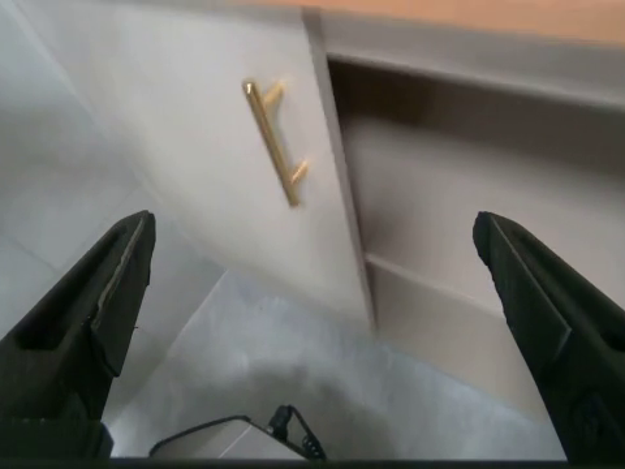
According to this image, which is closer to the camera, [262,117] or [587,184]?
[262,117]

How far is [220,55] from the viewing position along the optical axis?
1.150ft

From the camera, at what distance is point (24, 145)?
576mm

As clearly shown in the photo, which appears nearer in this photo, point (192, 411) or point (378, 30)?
point (378, 30)

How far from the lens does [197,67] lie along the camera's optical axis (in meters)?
0.382

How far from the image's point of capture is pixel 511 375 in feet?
2.325

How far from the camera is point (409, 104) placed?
60.9cm

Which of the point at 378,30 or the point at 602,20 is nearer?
the point at 602,20

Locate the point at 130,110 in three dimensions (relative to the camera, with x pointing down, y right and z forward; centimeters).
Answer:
(-16.1, -23.6, 53.4)

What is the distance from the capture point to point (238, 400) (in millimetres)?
899

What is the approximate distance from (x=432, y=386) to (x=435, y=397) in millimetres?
22

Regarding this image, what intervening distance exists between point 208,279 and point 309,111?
2.395 ft

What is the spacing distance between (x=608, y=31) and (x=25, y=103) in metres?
0.633

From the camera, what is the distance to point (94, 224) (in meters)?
0.705

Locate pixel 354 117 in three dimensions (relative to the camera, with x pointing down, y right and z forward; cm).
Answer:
(-17.4, 6.2, 63.8)

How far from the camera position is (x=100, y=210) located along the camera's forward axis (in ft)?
2.320

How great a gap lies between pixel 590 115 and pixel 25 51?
708 millimetres

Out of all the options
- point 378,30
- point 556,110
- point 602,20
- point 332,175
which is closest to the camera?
point 602,20

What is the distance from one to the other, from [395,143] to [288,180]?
244 millimetres

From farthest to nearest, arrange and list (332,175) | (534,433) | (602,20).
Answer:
(534,433)
(332,175)
(602,20)

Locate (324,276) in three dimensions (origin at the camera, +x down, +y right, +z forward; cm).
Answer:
(6.5, 1.7, 65.4)

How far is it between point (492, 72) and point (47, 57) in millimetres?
550

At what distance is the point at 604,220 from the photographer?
1.632 ft
